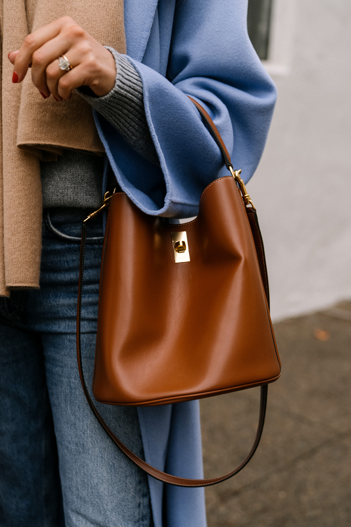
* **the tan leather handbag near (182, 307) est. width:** 0.234 m.
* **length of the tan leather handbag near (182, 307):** 0.450 m.
